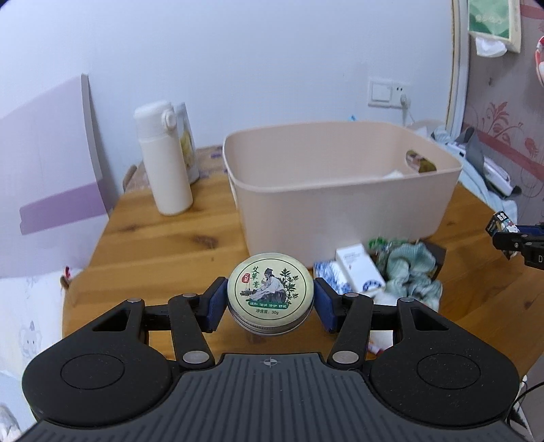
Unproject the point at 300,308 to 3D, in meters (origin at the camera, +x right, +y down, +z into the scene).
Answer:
(0.015, 0.043, 0.123)

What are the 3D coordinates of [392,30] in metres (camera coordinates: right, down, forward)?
(0.364, -0.575, 0.526)

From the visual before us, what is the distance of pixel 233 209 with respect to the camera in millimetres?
396

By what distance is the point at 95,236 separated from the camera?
22.72 inches

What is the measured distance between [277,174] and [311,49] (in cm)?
41.4

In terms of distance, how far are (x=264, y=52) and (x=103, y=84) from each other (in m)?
0.421

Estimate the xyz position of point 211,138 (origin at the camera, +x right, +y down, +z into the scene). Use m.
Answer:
(-0.156, -0.223, 0.637)

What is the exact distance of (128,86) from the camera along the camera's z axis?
0.499 metres

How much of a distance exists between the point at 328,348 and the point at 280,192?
145 millimetres

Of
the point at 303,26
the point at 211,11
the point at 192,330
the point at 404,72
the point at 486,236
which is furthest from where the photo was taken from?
the point at 404,72

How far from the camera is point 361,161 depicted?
1.372 ft

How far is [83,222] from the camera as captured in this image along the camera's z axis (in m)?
0.551

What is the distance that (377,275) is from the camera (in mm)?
225

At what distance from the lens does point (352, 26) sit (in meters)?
0.514

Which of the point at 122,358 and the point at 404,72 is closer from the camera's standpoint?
the point at 122,358

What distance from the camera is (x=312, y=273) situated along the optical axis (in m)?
0.275

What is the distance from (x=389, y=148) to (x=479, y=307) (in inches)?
11.65

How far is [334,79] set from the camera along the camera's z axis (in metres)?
0.604

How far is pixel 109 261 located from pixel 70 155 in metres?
0.390

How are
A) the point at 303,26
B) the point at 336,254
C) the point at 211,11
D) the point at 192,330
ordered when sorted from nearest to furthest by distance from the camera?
the point at 192,330 → the point at 336,254 → the point at 211,11 → the point at 303,26

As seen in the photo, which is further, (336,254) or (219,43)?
(219,43)

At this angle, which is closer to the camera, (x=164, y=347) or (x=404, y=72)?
(x=164, y=347)

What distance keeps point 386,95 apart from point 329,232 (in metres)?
0.646
